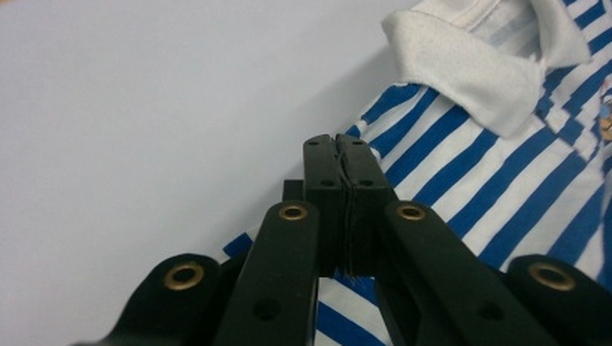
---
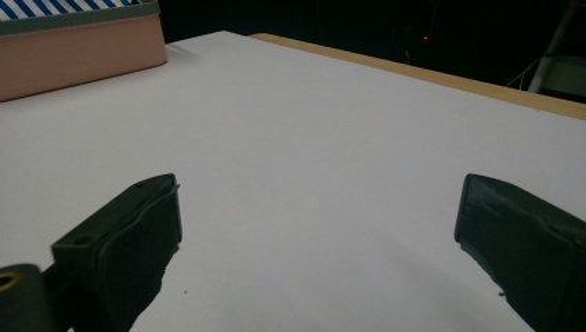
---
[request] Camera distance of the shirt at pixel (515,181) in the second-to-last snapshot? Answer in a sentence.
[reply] Its depth is about 162 millimetres.
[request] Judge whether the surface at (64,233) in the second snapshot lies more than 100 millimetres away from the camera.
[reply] Yes
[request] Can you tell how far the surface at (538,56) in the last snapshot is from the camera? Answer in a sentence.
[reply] The surface at (538,56) in the last snapshot sits about 1355 millimetres away.
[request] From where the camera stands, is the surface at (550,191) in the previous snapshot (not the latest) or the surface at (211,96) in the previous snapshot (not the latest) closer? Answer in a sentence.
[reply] I'd say the surface at (550,191) in the previous snapshot (not the latest).
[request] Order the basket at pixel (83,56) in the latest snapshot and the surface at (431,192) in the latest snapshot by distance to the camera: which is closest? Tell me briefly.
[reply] Should be the surface at (431,192) in the latest snapshot.
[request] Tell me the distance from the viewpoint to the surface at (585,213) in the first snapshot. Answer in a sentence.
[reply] Its depth is about 161 millimetres.
